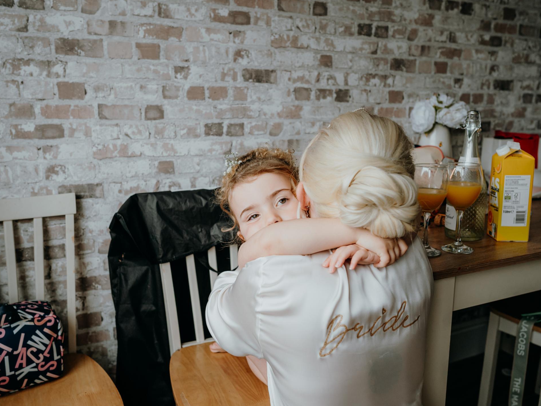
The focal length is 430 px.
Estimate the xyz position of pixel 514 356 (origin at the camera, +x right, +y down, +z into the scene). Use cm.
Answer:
(98, 62, 176)

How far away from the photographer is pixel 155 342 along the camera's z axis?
158cm

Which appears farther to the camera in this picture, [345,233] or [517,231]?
[517,231]

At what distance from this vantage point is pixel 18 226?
156 cm

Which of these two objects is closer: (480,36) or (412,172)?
(412,172)

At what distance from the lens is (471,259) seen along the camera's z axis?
4.12ft

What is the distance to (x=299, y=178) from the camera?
3.51ft

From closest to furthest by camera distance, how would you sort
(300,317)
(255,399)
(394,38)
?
(300,317) → (255,399) → (394,38)

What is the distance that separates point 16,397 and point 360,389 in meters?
1.05

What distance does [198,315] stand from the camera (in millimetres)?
1612

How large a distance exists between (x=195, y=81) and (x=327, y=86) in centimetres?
63

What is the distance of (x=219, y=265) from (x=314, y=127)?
0.78m

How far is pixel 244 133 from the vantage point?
73.2 inches

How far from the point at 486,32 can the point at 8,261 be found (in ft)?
8.34

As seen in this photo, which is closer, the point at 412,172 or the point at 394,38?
the point at 412,172

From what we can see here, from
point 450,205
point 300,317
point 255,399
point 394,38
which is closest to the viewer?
point 300,317

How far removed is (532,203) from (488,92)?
75cm

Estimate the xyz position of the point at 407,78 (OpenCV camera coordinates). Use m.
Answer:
(0.69, -0.63, 2.21)

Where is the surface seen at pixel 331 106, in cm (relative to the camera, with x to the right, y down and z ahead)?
(28, -45, 203)

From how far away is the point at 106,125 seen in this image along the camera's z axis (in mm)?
1624

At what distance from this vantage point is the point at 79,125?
159 cm

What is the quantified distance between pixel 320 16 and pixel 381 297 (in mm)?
1493

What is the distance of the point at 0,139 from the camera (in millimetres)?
1491
